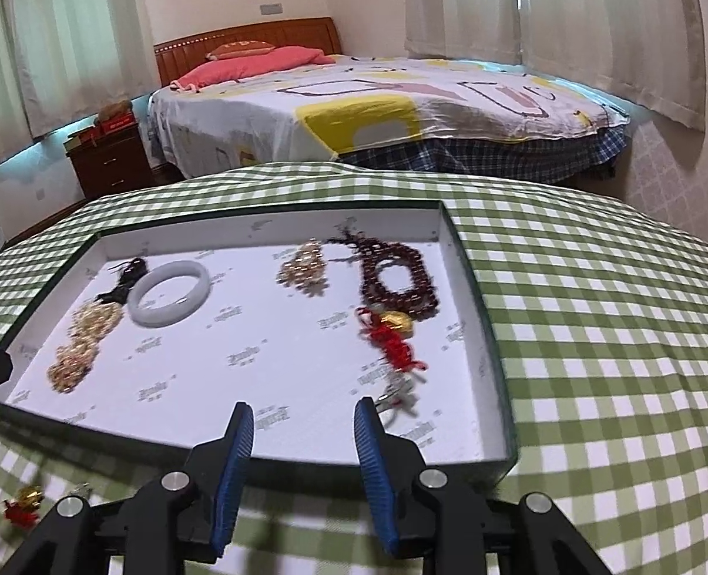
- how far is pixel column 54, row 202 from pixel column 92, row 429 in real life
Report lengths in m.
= 2.607
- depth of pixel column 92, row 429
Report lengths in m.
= 0.121
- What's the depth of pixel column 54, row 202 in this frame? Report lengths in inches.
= 70.2
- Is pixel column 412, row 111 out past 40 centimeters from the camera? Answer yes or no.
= yes
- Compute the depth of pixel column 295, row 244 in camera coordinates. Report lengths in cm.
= 29.7
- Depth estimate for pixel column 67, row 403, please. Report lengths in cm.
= 17.1
